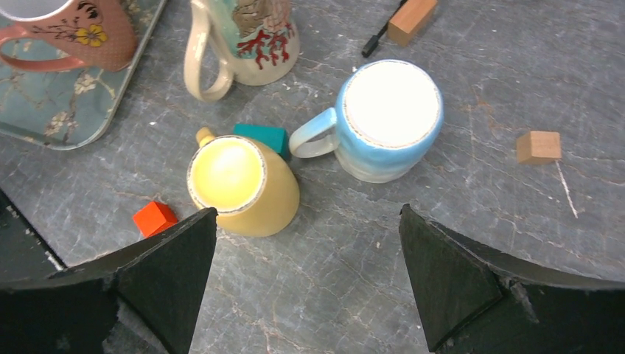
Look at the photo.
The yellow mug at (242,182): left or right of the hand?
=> Left.
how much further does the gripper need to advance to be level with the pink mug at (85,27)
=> 7.7 inches.
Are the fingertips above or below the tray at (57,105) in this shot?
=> Below.
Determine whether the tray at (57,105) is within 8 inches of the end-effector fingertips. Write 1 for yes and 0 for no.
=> 0
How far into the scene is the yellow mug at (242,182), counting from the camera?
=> 8.5 inches.
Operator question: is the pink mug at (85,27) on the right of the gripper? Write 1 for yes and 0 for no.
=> 0
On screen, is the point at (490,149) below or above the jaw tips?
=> Above.
